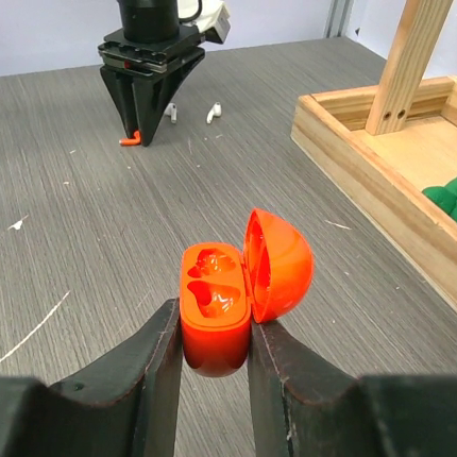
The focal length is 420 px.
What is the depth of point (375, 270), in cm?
35.5
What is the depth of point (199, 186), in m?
0.42
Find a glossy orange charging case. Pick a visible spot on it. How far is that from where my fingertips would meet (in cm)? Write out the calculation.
Where the fingertips would meet: at (214, 310), depth ≈ 14.9 cm
Glossy orange charging case: at (230, 286), depth ≈ 12.6 cm
Ahead = object depth - fingertip depth = 12.6 - 14.9 = -2.3 cm
Right of the fingertips ≈ 0.5 cm
Down from the fingertips ≈ -1.0 cm
Straight-line distance = √(ahead² + right² + down²) = √((-2.3)² + 0.5² + (-1.0)²) = 2.6 cm
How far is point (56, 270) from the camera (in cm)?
33.4
